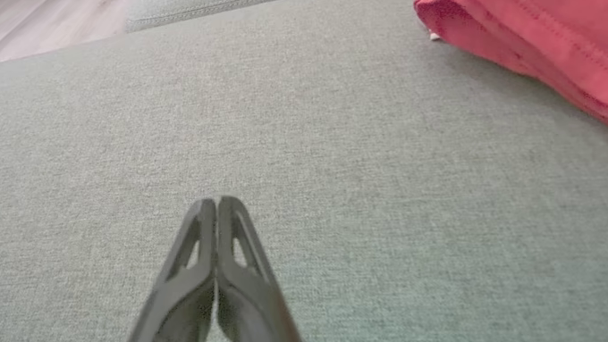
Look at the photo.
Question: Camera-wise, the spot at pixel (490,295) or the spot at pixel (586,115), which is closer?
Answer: the spot at pixel (490,295)

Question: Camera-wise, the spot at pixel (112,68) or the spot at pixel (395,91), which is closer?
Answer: the spot at pixel (395,91)

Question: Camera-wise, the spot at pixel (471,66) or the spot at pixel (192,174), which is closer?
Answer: the spot at pixel (192,174)

